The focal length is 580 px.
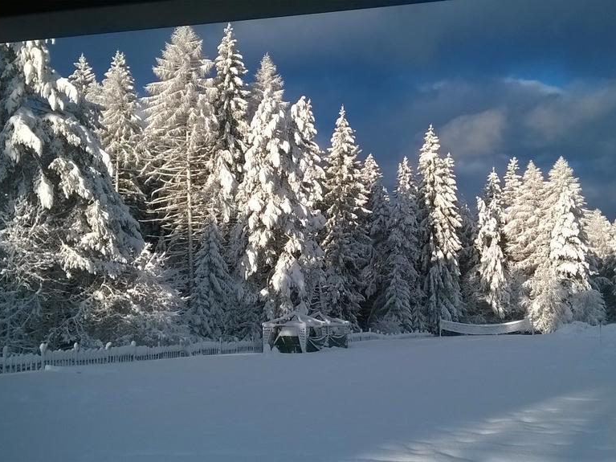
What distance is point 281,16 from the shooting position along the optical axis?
2.43 meters

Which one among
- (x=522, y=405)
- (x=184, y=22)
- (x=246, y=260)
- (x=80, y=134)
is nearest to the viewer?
(x=184, y=22)

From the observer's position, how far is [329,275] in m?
33.1

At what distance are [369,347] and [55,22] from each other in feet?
75.3

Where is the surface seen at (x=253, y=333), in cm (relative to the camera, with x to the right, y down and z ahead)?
(-253, 478, 2717)

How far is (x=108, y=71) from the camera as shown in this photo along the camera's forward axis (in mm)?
30116

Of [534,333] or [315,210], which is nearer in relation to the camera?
[315,210]

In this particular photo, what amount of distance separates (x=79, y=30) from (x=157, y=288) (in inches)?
763

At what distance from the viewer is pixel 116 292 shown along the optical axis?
65.4 feet

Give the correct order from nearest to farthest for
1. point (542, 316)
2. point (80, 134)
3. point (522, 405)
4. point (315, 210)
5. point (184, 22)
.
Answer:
1. point (184, 22)
2. point (522, 405)
3. point (80, 134)
4. point (315, 210)
5. point (542, 316)

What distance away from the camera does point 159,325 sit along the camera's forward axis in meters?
20.9

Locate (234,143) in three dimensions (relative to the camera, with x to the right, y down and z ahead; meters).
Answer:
(-3.61, -4.29, 28.68)

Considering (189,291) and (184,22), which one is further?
(189,291)

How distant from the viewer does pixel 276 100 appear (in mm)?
26438

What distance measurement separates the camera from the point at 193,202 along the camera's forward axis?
28501 millimetres

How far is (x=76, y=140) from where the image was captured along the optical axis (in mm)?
18942

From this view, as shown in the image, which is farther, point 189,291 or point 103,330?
point 189,291

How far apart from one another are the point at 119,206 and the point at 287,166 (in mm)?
8336

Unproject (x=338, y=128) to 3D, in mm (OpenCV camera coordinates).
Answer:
(1904, -6321, 35918)

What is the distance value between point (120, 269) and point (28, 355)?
6546 millimetres

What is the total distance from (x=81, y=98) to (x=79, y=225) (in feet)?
14.9

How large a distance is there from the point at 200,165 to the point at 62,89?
11.1 m

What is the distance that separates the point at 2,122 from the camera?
62.0 feet
